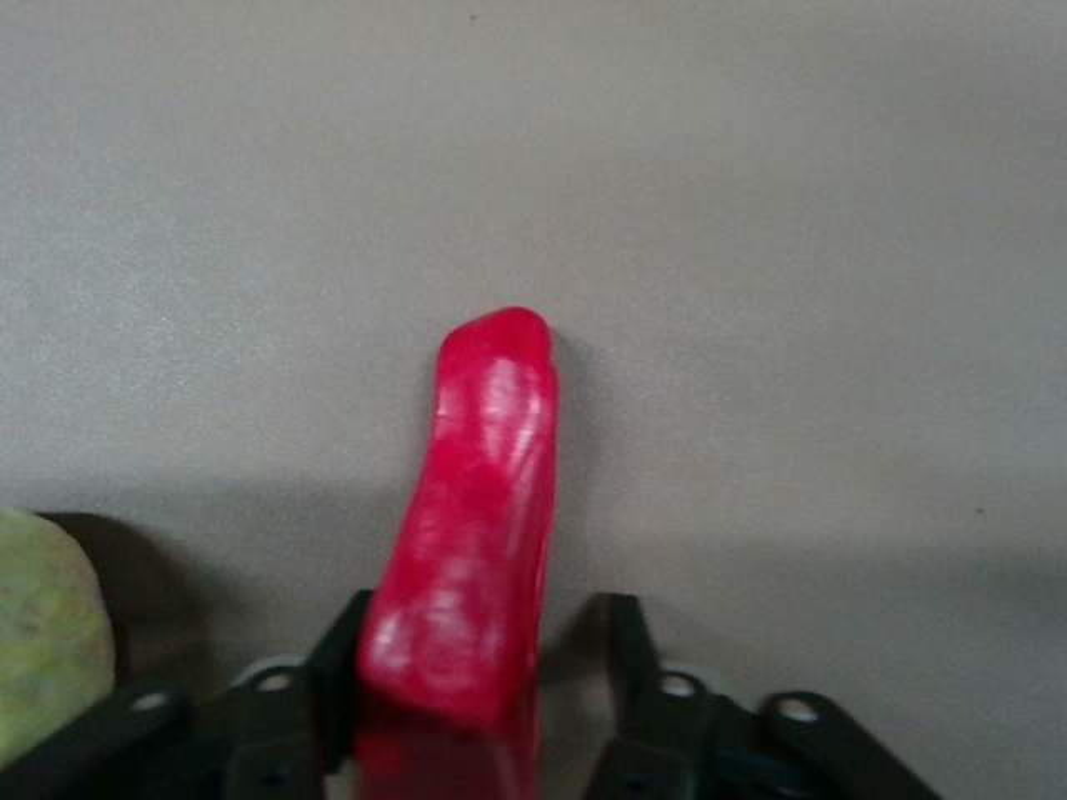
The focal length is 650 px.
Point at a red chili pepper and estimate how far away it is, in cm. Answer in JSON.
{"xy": [445, 662], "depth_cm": 12.1}
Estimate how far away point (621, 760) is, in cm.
8.8
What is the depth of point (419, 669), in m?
0.121
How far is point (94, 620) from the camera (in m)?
0.129
